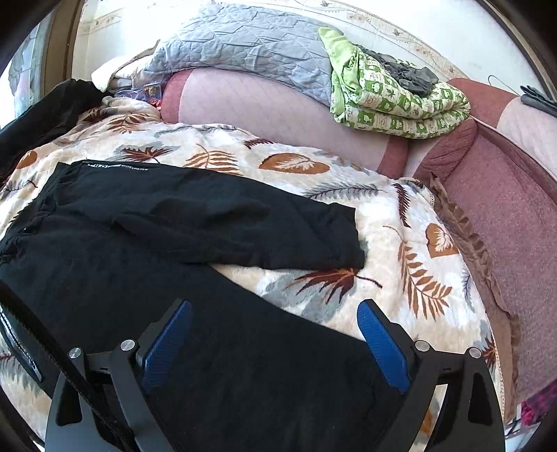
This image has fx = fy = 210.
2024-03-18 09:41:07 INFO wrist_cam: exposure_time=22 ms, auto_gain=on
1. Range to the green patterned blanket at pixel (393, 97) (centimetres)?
The camera is 36.3 cm from the green patterned blanket at pixel (393, 97).
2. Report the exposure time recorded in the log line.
The exposure time recorded is 22 ms.
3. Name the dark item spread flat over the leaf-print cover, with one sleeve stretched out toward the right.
A black long-sleeved top
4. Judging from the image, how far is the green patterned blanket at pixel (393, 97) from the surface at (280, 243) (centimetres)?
About 44.8 cm.
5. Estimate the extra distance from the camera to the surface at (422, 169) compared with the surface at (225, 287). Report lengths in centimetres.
Roughly 34.5 cm.
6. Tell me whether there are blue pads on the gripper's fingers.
Yes, there are.
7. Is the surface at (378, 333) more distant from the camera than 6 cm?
yes
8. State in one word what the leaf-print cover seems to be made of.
Fabric
